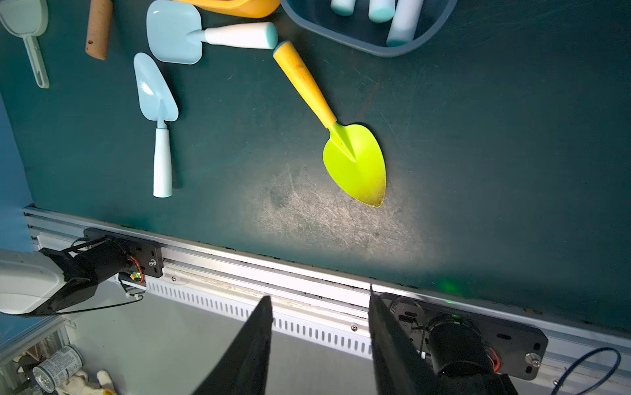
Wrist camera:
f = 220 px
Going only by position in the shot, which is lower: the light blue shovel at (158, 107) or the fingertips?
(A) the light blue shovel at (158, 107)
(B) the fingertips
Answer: (B) the fingertips
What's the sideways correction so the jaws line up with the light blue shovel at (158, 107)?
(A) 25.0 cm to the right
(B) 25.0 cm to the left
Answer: (B) 25.0 cm to the left
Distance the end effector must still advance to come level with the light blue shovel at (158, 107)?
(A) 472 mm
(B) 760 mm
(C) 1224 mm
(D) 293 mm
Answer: (D) 293 mm
